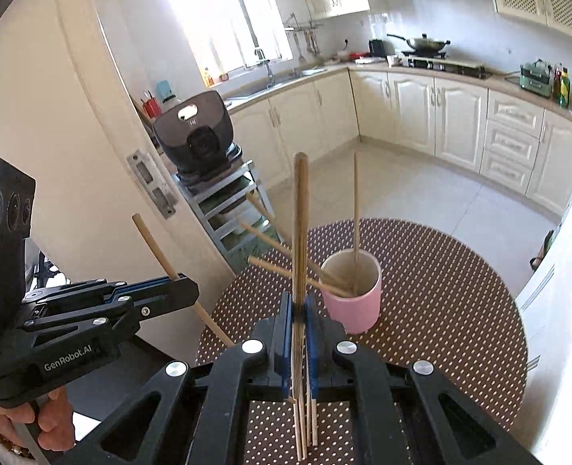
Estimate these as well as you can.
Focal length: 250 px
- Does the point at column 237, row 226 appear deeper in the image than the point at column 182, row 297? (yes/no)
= yes
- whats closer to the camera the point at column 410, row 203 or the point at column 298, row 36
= point at column 410, row 203
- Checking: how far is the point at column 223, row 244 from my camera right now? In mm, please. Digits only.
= 1074
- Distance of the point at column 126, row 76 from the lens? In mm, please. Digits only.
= 1239
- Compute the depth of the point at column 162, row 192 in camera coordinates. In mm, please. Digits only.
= 400
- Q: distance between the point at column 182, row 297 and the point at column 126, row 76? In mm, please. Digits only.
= 1960
